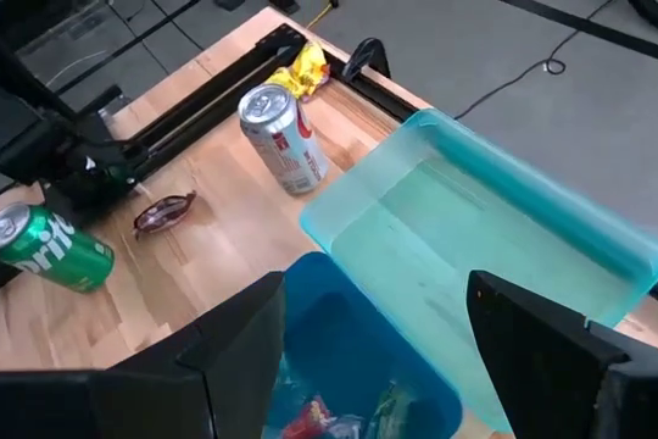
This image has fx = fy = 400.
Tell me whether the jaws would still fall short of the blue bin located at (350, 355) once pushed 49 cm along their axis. No.
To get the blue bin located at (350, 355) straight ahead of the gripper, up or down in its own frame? You'd move down.
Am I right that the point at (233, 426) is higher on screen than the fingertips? No.
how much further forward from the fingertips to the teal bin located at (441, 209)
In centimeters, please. Estimated 30.7 cm.
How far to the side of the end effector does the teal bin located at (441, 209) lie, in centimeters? 9.3 cm to the right.
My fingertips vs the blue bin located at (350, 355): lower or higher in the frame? In the frame, the fingertips appear higher than the blue bin located at (350, 355).
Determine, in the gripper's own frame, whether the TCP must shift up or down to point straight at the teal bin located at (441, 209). It's down in the gripper's frame.
